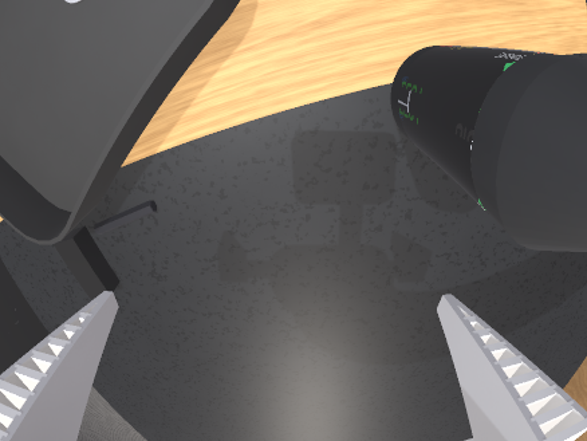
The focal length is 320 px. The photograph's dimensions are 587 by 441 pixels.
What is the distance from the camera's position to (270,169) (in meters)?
0.198

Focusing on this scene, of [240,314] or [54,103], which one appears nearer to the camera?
[54,103]

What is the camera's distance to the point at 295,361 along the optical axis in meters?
0.291

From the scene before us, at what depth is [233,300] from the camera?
0.252 meters

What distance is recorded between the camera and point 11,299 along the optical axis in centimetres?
49.7

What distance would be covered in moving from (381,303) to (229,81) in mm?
200

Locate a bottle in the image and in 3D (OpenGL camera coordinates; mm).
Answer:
[552, 156], at (65, 15, -62)

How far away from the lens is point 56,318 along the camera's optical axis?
11.00 inches

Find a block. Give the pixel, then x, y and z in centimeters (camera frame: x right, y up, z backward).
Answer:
(87, 263), at (-15.8, -3.5, -21.4)

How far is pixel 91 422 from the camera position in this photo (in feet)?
5.899

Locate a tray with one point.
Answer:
(62, 59)

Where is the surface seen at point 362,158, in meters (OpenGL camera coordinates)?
(0.043, 0.038, -0.194)

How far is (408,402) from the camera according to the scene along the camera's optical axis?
34.1 cm

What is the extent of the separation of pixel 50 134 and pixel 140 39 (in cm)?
9.8

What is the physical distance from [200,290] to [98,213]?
0.100 meters

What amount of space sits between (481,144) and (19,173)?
0.296 metres

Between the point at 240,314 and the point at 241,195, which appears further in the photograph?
the point at 240,314

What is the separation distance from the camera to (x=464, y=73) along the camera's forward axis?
0.099 metres

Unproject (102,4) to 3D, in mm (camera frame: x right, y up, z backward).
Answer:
(-112, 128, -139)
